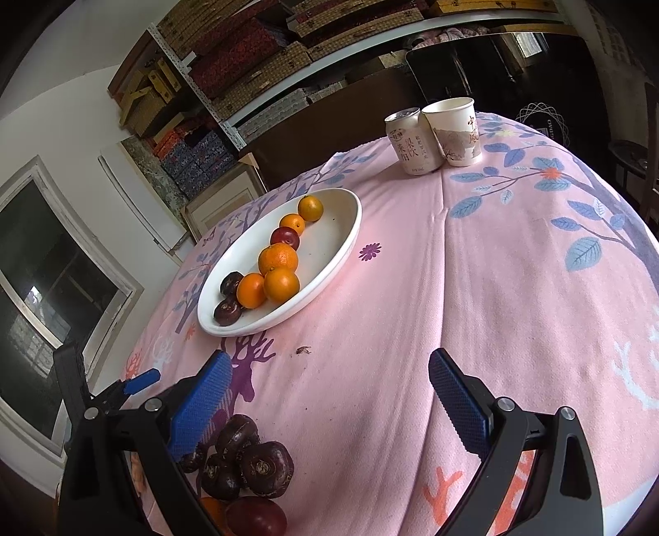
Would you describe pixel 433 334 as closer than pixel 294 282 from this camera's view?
Yes

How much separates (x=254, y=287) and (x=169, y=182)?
1.642m

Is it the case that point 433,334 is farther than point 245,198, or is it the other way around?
point 245,198

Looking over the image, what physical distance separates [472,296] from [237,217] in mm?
598

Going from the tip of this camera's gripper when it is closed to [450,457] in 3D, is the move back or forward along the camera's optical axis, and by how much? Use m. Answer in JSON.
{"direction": "back", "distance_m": 0.025}

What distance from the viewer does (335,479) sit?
0.128 metres

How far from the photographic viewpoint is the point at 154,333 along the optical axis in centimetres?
43.7

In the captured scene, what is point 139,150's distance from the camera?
1.149 meters

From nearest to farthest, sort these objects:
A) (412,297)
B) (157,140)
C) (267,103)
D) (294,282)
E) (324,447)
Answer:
(324,447) → (412,297) → (294,282) → (267,103) → (157,140)

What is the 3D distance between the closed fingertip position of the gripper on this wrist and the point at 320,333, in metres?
0.096

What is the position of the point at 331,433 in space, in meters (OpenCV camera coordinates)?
(0.000, 0.106, 0.154)

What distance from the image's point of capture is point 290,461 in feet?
0.471

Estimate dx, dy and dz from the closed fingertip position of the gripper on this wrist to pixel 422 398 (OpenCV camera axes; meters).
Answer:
(0.056, 0.036, 0.011)

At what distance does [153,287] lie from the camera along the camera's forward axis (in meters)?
1.236

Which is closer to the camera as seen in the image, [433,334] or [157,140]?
[433,334]

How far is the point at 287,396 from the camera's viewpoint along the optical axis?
0.194 m

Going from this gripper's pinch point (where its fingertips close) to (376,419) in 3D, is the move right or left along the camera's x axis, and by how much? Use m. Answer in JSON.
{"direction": "right", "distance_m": 0.028}

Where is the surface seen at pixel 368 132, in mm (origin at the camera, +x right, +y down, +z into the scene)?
(162, -654, 974)

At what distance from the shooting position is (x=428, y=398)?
138mm

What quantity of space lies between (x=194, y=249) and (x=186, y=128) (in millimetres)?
1176

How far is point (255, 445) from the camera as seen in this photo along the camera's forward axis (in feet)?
0.486

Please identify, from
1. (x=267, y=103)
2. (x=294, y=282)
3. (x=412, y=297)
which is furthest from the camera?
(x=267, y=103)

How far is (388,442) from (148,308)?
1.506 metres

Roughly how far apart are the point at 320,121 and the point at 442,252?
104.7cm

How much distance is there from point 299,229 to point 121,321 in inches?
52.57

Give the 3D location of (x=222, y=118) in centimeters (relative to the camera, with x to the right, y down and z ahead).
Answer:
(-55.4, -83.1, 101.6)

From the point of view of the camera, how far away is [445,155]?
12.31 inches
